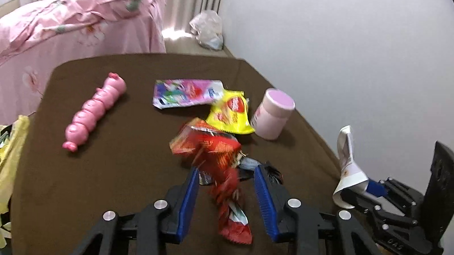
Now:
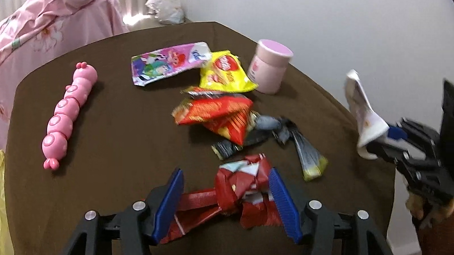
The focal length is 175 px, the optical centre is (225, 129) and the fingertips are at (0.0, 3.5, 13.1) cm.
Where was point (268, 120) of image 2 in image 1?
[253, 162]
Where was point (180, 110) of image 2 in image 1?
[179, 139]
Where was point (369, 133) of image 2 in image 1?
[346, 181]
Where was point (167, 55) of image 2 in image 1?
[186, 87]
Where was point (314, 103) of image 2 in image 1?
[309, 154]
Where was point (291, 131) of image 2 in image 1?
[271, 176]
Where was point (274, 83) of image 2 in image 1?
[274, 131]
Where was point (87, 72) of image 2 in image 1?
[117, 83]
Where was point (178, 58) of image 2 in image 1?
[195, 92]
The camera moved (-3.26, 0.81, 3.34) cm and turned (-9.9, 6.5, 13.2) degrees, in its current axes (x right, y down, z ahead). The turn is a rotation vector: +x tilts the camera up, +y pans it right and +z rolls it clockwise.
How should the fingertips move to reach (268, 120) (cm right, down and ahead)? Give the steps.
Match in image 1: (253, 162)
Lens distortion: small
Without the rotation = (253, 162) rotated by (9.9, -6.5, -13.2) degrees = (236, 127)
Parallax in x = 236 - 268 = -32 px
Pixels from centre = 236 - 225 = 11 px
Depth = (focal length × move right - pixels from centre × move ahead) / parallax = (175 × (-3.26) - 11 × 3.34) / (-32) = (-570.5 - 36.74) / (-32) = -607.24 / (-32) = 19.0 cm
Right of the camera = (x - centre x) × depth / focal length = (268 - 225) × 19.0 / 175 = 4.7 cm
Down from the camera = (y - centre y) × depth / focal length = (120 - 129) × 19.0 / 175 = -1.0 cm
Offset = (right, down, depth) - fingertips = (4.7, -1.0, 19.0) - (0.0, 3.5, 13.1) = (4.7, -4.5, 5.9) cm
Between the fingers? no
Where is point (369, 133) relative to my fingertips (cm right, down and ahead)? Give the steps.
Match in image 1: (346, 181)
Lens distortion: too large to triangulate
Depth ≈ 13.4 cm
Right of the camera ≈ 14.8 cm
Down from the camera ≈ 0.4 cm
Offset = (right, down, depth) - fingertips = (14.8, 0.4, 13.4) - (0.0, 3.5, 13.1) = (14.8, -3.1, 0.3) cm
Between the fingers? no
